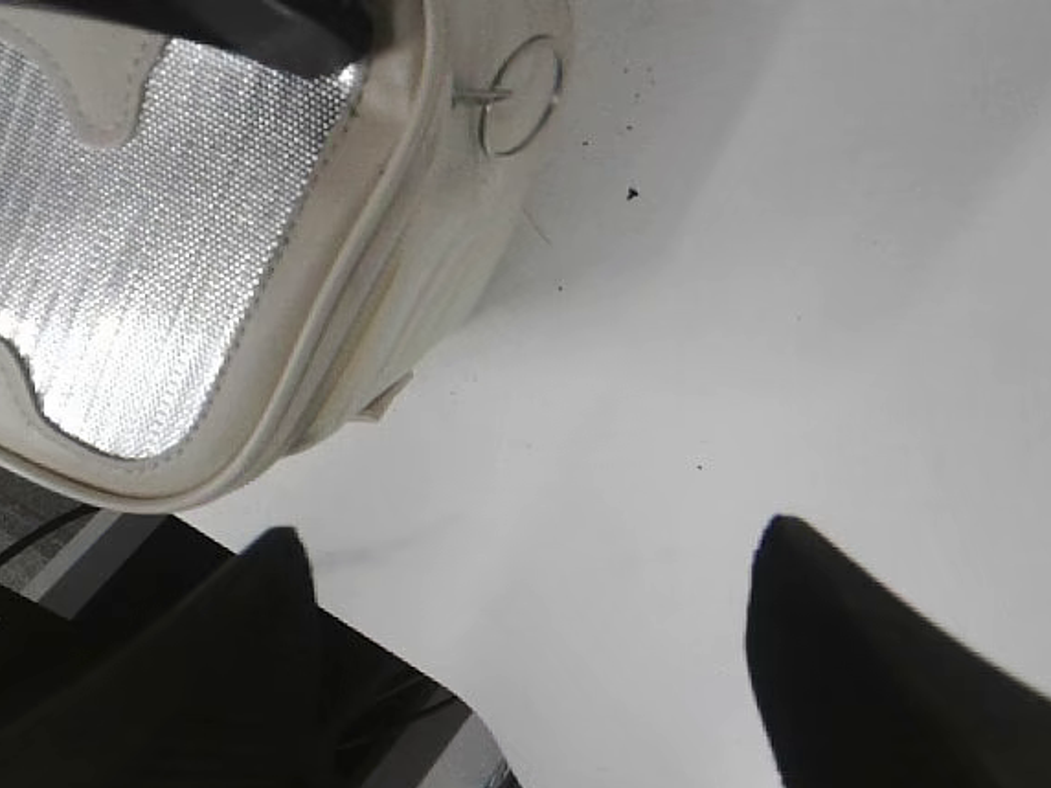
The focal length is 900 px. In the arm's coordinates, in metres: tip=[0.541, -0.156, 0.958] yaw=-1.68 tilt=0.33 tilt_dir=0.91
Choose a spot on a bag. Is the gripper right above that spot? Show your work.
Bag: pixel (214, 247)
Spot straight below the gripper: (674, 362)
Error right in the image: about -0.076 m
Error up in the image: about 0.041 m
Image right, in the arm's axes = (cos(yaw), sin(yaw)) = (cos(-1.68), sin(-1.68)) = (-0.109, -0.994)
Image up, in the arm's axes = (-sin(yaw), cos(yaw)) = (0.994, -0.109)
Move = error right * image right + error up * image up = -0.076 * (-0.109, -0.994) + 0.041 * (0.994, -0.109) = (0.049, 0.071) m
Goal = tip + move = (0.541, -0.156) + (0.049, 0.071) = (0.590, -0.085) m
Distance to move = sqrt(0.049^2 + 0.071^2) = 0.086 m
Lined up (within 0.02 m)? 0.086 >= 0.02, so no
